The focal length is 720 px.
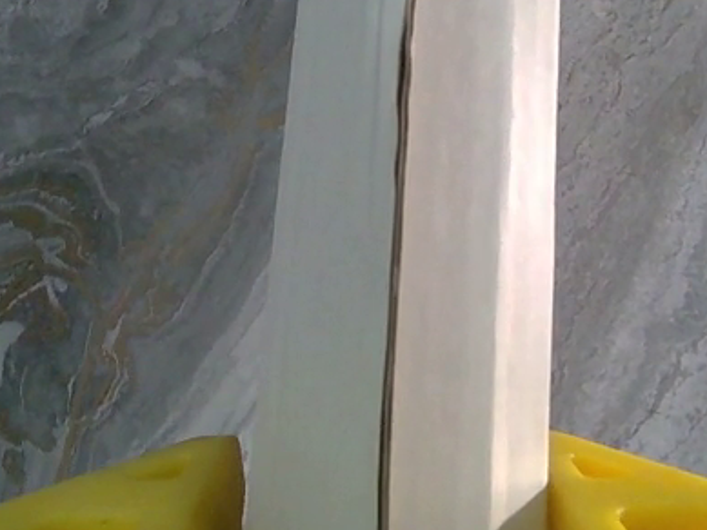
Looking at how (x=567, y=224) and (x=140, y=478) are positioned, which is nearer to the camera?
(x=140, y=478)

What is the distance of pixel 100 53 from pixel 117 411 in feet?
0.358

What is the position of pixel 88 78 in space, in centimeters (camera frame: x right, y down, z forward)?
(-8.2, -5.8, 21.7)

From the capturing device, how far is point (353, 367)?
0.243ft

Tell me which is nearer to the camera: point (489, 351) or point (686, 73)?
point (489, 351)

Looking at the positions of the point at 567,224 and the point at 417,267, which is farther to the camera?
the point at 567,224

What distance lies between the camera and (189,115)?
21.9 centimetres

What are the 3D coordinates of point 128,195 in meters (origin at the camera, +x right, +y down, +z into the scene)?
(-0.069, -0.022, 0.218)

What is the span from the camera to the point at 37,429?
216 millimetres

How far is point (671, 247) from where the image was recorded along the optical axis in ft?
0.739

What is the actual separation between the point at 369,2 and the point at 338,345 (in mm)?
38

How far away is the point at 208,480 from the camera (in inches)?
3.17

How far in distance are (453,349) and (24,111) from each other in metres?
0.190

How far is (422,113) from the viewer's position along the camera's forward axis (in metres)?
0.075

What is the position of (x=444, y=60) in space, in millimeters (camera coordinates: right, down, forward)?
(10, -22, 75)

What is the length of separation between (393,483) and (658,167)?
0.189 meters

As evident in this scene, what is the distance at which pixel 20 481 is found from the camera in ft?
0.706

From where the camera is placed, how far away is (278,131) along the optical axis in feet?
0.721

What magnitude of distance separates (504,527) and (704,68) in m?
0.205

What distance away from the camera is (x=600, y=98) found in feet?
0.737

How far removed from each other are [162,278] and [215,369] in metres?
0.032
